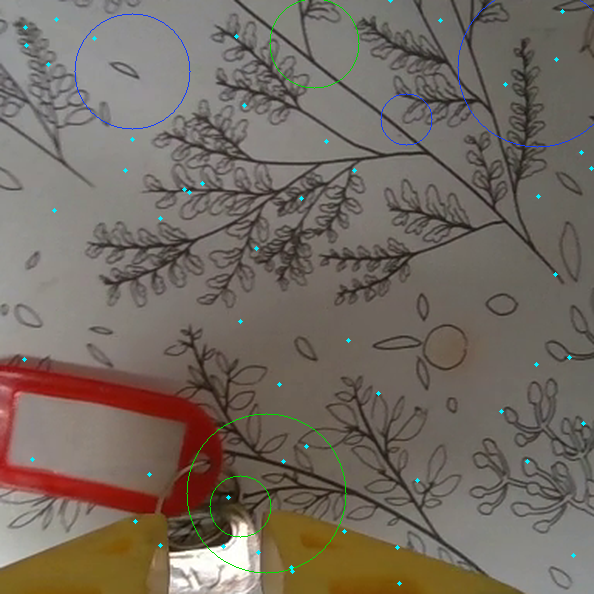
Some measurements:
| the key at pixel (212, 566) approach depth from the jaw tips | 1.4 cm |
